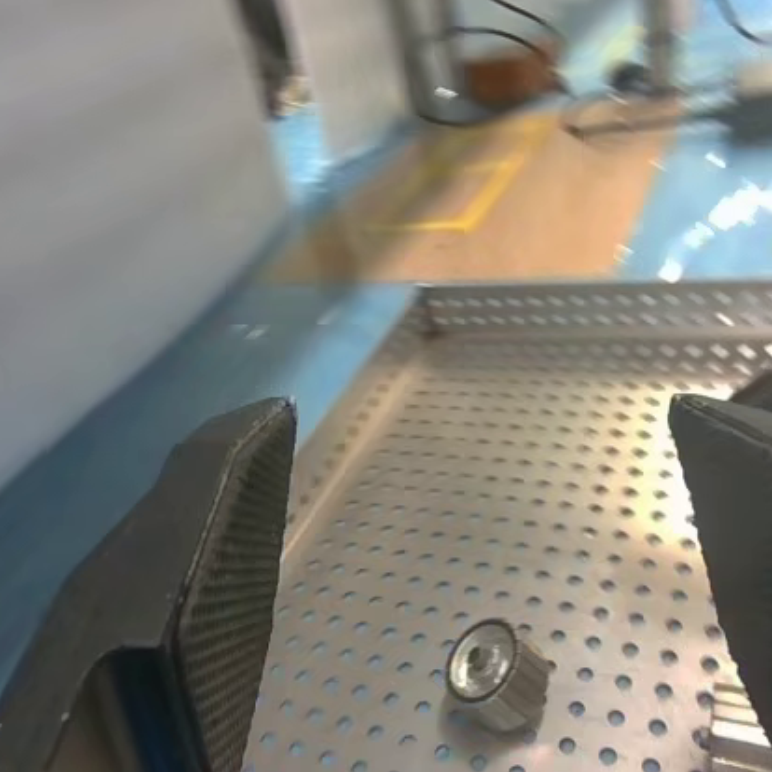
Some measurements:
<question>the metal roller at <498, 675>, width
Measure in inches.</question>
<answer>About 1.6 inches.</answer>
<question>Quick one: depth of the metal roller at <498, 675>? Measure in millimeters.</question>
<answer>About 269 millimeters.</answer>
